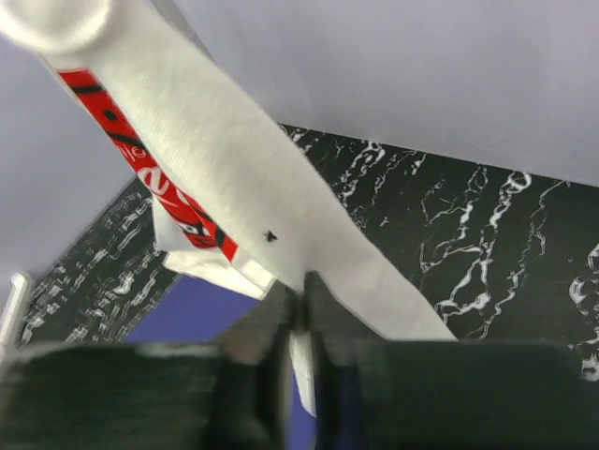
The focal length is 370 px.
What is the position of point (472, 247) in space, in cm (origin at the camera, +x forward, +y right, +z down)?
(43.3, 20.1, 2.1)

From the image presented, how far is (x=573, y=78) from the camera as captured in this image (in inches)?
13.43

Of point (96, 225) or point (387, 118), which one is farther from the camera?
point (96, 225)

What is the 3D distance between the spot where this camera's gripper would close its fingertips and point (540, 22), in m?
0.34

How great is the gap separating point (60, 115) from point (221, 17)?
1.283 ft

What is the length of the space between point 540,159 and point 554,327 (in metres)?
0.20

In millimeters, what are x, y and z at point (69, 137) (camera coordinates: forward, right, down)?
(730, -470, -184)

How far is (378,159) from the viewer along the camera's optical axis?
571 mm

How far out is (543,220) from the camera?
418 millimetres

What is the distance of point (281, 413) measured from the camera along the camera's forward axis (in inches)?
3.70

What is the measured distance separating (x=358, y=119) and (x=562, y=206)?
0.30 meters

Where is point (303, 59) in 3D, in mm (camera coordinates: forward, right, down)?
(534, 1, -247)

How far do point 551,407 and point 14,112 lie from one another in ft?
2.82

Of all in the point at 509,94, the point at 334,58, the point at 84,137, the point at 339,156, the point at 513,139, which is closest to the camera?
the point at 509,94

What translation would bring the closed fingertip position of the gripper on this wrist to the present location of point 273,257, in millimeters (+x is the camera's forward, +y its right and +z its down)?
(-13, -9, -9)

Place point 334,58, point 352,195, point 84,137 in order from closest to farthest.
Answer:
1. point 334,58
2. point 352,195
3. point 84,137

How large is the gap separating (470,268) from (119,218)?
0.67 metres

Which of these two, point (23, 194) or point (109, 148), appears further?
point (109, 148)

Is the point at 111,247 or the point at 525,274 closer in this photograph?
the point at 525,274

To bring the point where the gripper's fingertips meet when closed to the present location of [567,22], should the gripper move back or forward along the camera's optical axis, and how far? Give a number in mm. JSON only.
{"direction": "forward", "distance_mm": 160}

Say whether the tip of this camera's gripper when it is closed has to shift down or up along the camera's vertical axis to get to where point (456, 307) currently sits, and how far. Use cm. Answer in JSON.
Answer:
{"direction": "down", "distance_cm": 6.7}

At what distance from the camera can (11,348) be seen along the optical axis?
643 millimetres

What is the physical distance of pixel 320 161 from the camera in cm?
62.0

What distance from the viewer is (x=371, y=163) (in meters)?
0.57

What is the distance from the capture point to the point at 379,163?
565 millimetres

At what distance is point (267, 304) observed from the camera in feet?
0.34
